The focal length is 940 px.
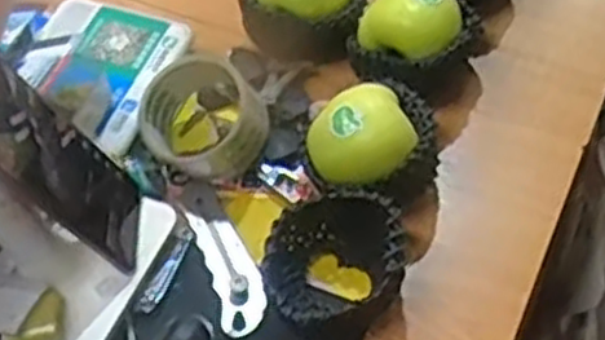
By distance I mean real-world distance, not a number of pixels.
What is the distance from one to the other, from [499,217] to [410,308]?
0.097 metres

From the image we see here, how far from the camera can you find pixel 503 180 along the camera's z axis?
27.73 inches

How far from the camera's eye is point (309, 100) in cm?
76.3

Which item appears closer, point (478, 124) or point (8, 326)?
point (8, 326)

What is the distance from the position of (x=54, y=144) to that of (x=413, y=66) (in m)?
0.270

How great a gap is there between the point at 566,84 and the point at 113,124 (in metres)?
0.360

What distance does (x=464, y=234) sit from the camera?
0.686m

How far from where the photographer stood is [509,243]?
2.196 feet

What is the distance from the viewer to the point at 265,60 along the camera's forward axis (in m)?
0.776

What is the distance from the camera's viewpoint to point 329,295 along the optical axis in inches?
25.83

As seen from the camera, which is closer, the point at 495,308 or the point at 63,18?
the point at 495,308

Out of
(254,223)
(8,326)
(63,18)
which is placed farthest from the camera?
(63,18)

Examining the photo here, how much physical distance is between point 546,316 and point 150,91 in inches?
20.41

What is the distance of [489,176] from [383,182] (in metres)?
0.109

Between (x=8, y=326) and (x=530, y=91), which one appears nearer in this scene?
(x=8, y=326)

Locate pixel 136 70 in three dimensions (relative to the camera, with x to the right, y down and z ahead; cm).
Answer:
(-13.0, -7.8, 74.4)

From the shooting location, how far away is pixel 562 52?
0.770m

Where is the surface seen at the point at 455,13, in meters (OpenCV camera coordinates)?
(0.118, -0.121, 0.717)

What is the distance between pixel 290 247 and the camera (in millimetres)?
660

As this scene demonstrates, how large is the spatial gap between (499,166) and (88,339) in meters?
0.326

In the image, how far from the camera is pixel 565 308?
0.982m

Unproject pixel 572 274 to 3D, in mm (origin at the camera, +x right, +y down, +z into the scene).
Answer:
(275, 107, 940)

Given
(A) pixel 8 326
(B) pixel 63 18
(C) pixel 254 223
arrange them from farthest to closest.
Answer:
(B) pixel 63 18 > (C) pixel 254 223 > (A) pixel 8 326
